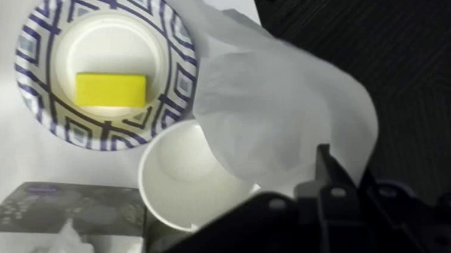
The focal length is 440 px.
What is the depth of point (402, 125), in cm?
138.7
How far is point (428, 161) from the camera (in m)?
1.423
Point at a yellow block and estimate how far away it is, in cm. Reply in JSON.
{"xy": [111, 90], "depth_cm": 40.1}
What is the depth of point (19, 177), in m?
0.412
